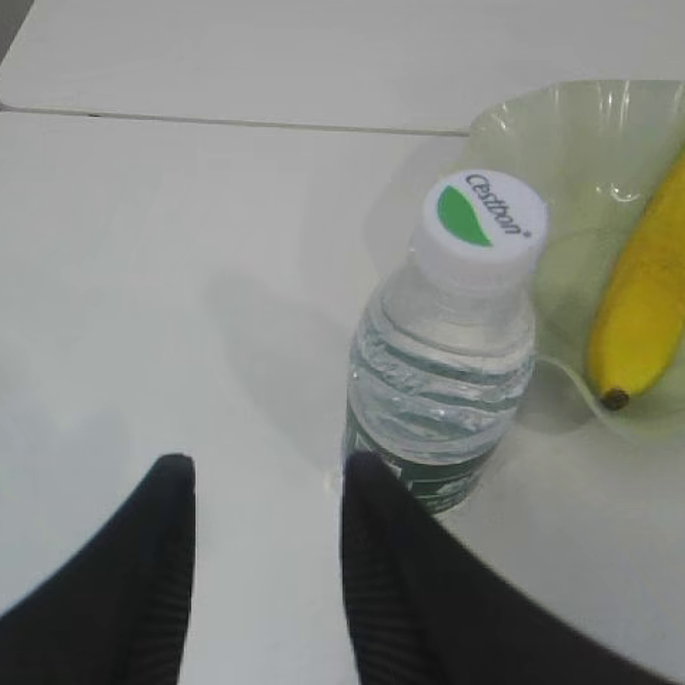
In the real world, how wide is the white-and-green cap (centimeters)?
~2.9 centimeters
Camera distance of the white-and-green cap (centimeters)?
~17.2 centimeters
